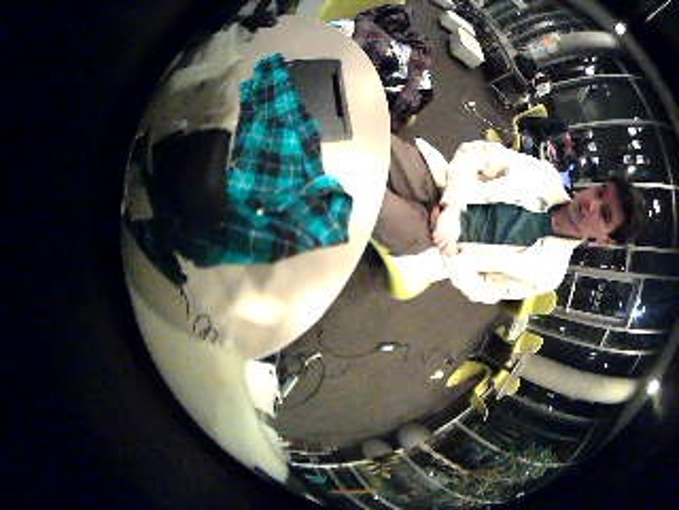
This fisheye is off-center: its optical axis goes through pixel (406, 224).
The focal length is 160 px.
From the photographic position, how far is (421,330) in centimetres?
133.1

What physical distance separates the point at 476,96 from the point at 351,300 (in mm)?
2812

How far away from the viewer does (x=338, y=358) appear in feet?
3.063

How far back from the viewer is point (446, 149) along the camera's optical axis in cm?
142.8

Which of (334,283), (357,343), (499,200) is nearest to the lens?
(334,283)

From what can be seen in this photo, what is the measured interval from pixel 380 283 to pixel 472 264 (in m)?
0.770

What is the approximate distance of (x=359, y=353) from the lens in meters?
1.023

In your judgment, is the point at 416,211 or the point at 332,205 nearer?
the point at 332,205

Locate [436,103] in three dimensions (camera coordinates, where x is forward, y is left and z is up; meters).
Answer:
(1.360, -0.290, 1.233)

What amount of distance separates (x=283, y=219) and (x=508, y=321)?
11.922ft

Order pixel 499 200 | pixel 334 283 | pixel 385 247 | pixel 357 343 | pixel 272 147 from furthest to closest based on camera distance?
pixel 357 343 → pixel 385 247 → pixel 499 200 → pixel 334 283 → pixel 272 147

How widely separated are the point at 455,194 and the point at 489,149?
22.1 cm

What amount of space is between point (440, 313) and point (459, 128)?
77.02 inches

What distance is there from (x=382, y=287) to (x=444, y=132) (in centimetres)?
150.4

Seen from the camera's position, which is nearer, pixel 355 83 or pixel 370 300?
pixel 355 83

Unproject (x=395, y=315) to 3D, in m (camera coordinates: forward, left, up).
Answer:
(1.190, 0.096, -0.742)

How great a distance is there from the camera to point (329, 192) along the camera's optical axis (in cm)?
24.2

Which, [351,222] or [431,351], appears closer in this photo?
[351,222]

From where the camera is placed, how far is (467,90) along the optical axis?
5.443 feet

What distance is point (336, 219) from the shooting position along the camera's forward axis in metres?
0.244

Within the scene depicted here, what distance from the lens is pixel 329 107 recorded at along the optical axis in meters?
0.247

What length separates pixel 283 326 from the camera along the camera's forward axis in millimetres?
210

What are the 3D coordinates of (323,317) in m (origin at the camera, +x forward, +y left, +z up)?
(0.903, 0.568, -0.630)
